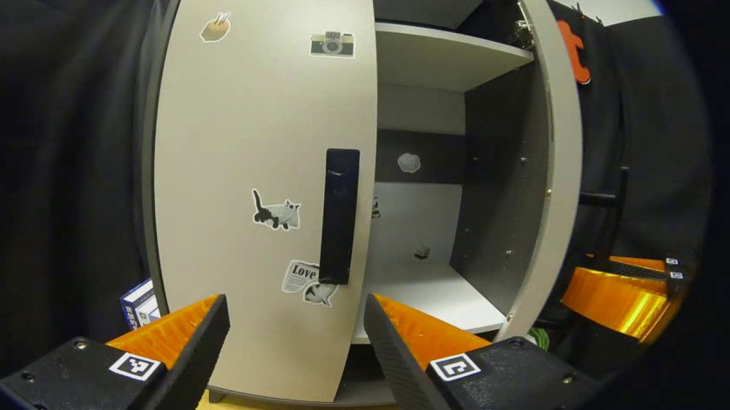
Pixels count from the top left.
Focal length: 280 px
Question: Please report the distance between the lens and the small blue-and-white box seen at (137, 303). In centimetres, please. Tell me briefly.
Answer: The depth of the small blue-and-white box seen at (137, 303) is 37.1 centimetres.

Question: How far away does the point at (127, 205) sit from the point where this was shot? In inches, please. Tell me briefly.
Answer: The z-distance from the camera to the point at (127, 205) is 23.6 inches.

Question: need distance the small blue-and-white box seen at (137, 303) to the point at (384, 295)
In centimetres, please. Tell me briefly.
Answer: Straight-line distance, the small blue-and-white box seen at (137, 303) to the point at (384, 295): 47.0 centimetres.

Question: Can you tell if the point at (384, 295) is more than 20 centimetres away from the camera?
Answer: Yes.

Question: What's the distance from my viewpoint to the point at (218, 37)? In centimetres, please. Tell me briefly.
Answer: Relative to the camera, the point at (218, 37) sits at a depth of 22.4 centimetres.

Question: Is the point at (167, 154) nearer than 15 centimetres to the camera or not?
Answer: No.

